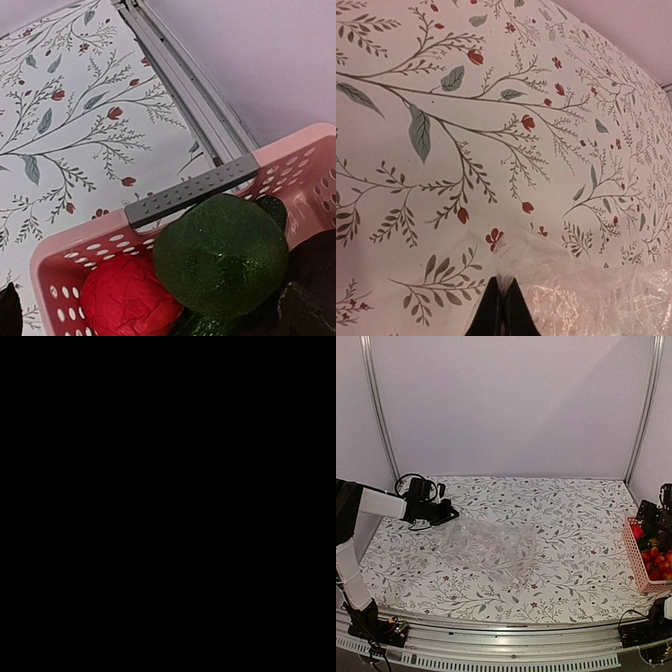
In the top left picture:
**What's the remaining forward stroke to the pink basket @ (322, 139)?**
approximately 0.090 m

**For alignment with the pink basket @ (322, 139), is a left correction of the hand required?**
no

